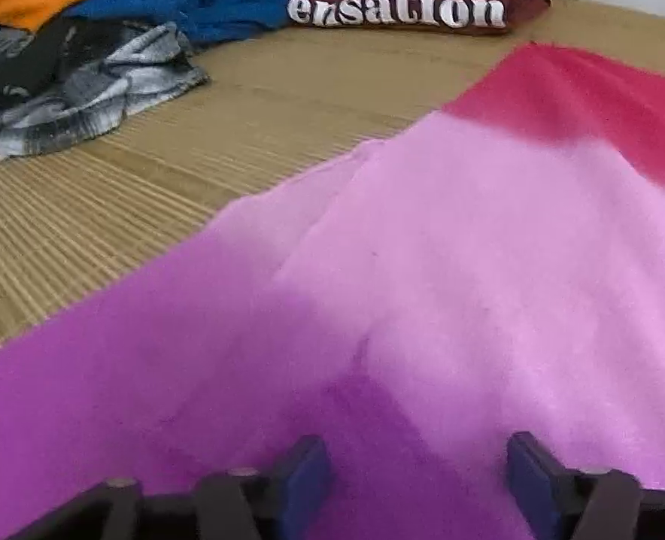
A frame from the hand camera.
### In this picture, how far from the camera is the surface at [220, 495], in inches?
3.5

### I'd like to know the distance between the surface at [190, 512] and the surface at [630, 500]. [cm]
7.6

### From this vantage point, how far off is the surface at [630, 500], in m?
0.078

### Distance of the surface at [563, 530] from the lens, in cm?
8.5

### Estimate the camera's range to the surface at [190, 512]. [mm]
88

